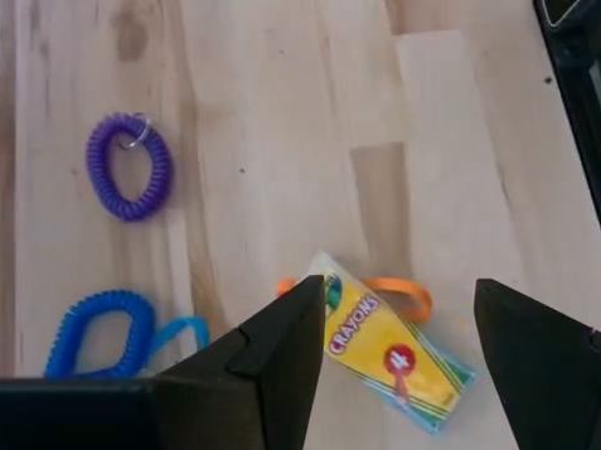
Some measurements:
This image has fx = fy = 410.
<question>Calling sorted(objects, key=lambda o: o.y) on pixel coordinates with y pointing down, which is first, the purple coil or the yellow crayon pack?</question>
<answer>the purple coil</answer>
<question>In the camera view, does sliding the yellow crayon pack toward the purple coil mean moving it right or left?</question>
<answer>left</answer>
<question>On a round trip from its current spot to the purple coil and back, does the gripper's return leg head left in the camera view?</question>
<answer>no</answer>
